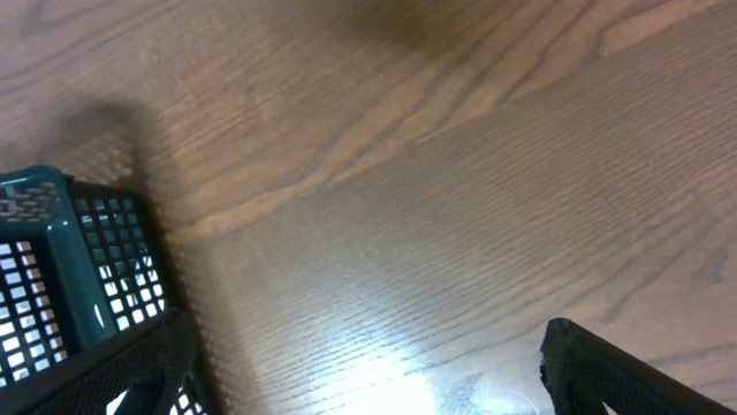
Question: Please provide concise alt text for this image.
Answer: Dark green plastic basket on a wood-grain surface

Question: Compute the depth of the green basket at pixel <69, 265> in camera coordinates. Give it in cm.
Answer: ~32.1 centimeters.

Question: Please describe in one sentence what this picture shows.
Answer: A dark green plastic basket with a grid of openings stands at the left on a brown wood-grain surface, with two black gripper fingers visible along the bottom edge.

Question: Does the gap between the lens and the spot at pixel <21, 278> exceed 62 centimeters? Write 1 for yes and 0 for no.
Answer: 0

